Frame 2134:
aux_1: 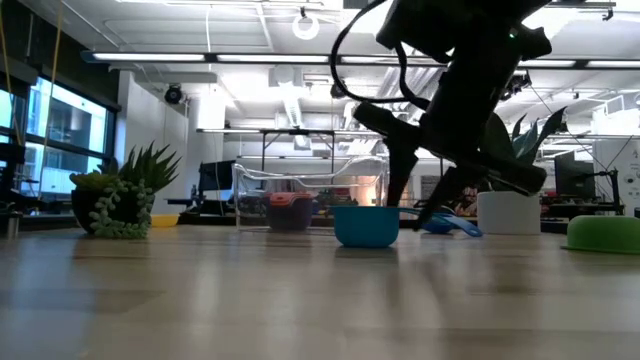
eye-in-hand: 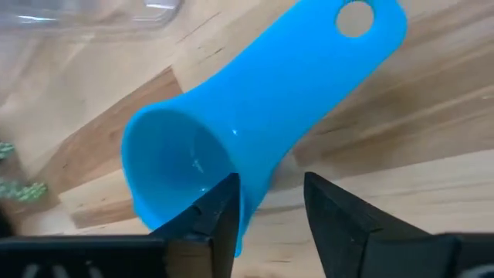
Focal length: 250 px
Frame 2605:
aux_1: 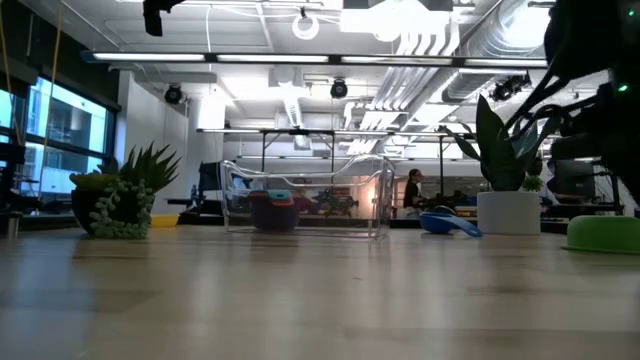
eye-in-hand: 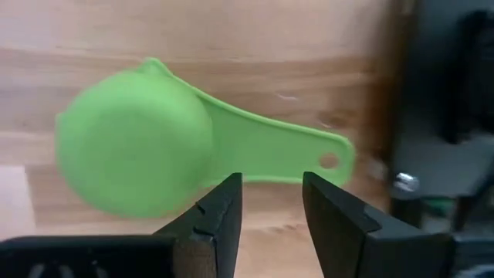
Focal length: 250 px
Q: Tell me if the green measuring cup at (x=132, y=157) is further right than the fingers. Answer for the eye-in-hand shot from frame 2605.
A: No.
